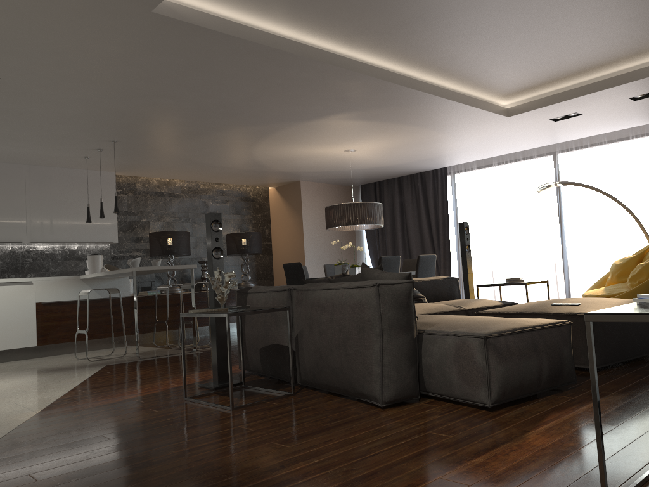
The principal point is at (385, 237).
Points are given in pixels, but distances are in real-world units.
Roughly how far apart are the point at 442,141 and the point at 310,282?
355 cm

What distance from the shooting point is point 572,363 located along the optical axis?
3.15 metres

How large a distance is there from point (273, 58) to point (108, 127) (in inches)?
101

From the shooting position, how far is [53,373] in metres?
5.35

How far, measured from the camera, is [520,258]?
9063 millimetres

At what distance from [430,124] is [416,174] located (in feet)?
11.4

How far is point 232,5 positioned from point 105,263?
5.63 m

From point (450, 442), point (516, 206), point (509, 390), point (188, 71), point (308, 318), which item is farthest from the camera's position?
point (516, 206)

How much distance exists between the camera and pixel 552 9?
433cm

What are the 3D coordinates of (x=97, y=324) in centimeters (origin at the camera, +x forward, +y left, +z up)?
(743, 384, -116)

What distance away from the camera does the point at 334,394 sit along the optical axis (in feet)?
11.4

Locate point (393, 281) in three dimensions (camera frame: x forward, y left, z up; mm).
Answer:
(3150, -45, -244)

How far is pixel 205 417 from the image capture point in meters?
3.09

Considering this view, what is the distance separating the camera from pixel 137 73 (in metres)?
4.56

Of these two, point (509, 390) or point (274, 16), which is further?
point (274, 16)

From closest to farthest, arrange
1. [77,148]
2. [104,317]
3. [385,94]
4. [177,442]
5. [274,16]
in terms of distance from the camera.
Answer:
[177,442] < [274,16] < [385,94] < [77,148] < [104,317]

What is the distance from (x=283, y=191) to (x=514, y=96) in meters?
5.04

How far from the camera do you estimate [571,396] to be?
3.01 metres

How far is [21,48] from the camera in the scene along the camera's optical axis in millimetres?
3965

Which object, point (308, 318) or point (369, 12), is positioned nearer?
point (308, 318)

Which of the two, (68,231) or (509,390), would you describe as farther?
(68,231)

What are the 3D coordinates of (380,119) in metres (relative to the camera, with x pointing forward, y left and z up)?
(6.35, 0.06, 1.35)

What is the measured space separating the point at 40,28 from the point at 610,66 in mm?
5012
